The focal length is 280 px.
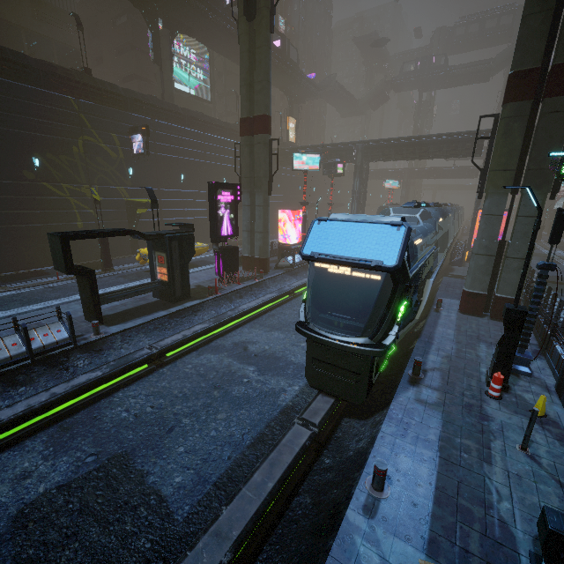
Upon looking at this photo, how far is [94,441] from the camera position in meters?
7.48

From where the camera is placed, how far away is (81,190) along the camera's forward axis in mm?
21797

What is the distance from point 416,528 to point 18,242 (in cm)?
2603

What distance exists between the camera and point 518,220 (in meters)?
12.0

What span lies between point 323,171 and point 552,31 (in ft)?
73.5

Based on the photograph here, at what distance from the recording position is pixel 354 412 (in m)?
8.53

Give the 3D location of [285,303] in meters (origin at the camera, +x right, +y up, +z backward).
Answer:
(0.19, -1.36, -17.78)

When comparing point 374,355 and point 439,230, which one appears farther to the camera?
point 439,230

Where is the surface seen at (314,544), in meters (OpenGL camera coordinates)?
(0.56, -4.59, -4.93)

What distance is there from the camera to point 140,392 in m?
9.38

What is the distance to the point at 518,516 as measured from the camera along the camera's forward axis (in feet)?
16.0

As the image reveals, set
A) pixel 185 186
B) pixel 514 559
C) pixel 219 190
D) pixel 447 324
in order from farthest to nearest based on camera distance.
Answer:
1. pixel 185 186
2. pixel 219 190
3. pixel 447 324
4. pixel 514 559

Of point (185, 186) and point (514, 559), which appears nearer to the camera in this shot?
point (514, 559)

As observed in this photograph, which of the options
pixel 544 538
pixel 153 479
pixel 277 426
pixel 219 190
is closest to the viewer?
pixel 544 538

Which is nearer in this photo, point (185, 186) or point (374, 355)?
point (374, 355)

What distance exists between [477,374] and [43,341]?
14304mm

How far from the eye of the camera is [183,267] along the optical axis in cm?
1435

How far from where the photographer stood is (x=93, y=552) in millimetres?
5137

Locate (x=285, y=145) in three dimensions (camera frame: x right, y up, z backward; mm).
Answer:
(631, 21651, -44844)

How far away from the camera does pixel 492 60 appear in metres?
50.8

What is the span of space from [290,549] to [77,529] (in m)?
4.15

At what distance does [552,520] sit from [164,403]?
29.6ft

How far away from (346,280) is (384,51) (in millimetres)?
86689
